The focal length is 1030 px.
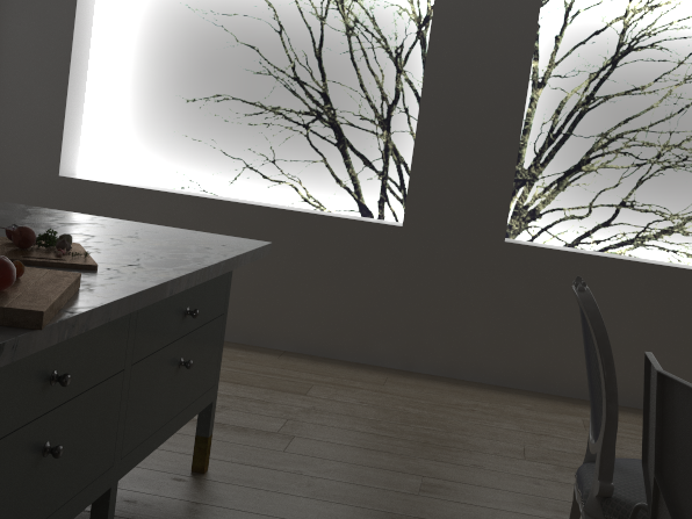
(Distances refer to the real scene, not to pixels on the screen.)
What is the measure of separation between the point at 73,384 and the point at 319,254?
3035 millimetres

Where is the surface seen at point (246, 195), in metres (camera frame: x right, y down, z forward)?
(-0.52, -0.34, 5.45)

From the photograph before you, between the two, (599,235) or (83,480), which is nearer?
(83,480)

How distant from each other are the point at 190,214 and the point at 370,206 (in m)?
0.94

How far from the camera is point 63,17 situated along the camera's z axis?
508 cm

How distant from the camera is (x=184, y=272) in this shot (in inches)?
92.7

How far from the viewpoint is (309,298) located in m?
5.04

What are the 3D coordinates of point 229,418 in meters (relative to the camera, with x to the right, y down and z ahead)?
(-0.43, 0.58, 3.79)

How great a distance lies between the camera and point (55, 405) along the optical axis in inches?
76.3

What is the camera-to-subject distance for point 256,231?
16.6 ft

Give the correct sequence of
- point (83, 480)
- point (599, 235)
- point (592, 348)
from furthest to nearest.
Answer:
1. point (599, 235)
2. point (592, 348)
3. point (83, 480)

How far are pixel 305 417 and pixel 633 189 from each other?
7.30 feet

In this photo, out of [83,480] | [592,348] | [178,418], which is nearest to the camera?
[83,480]

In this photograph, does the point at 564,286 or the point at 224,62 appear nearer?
the point at 564,286

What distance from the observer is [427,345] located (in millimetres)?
4975

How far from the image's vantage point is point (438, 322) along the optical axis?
4.95 metres

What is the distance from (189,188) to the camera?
5.49 meters

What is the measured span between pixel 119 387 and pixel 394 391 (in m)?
2.38

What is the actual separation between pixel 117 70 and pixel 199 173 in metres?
0.70

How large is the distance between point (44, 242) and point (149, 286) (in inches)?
16.3

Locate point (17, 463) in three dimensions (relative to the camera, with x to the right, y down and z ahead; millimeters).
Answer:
(-573, 357, 1815)

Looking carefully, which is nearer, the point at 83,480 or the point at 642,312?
the point at 83,480

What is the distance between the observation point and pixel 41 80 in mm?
5136
